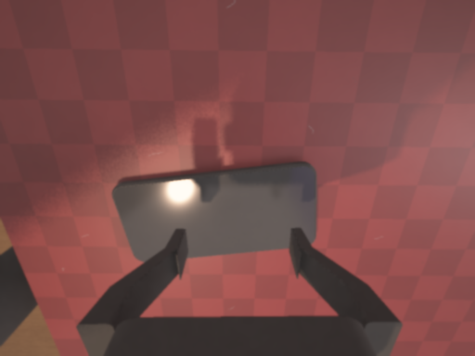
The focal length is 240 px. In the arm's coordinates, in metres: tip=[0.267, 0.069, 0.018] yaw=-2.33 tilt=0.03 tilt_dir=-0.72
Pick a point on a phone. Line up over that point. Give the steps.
Phone: at (220, 209)
Where the gripper would land: (238, 210)
Gap right in the image ≈ -0.013 m
Gap up in the image ≈ 0.000 m
Image right, in the arm's axes = (cos(yaw), sin(yaw)) = (cos(-2.33), sin(-2.33)) = (-0.688, -0.725)
Image up, in the arm's axes = (-sin(yaw), cos(yaw)) = (0.725, -0.688)
Move = gap right · image right + gap up · image up = -0.013 · (-0.688, -0.725) + 0.000 · (0.725, -0.688) = (0.009, 0.009) m
New position = tip + move = (0.267, 0.069) + (0.009, 0.009) = (0.276, 0.078) m
Distance to move = √(0.009² + 0.009²) = 0.013 m
Lined up before the move (within 0.02 m)? 0.013 < 0.02, so yes
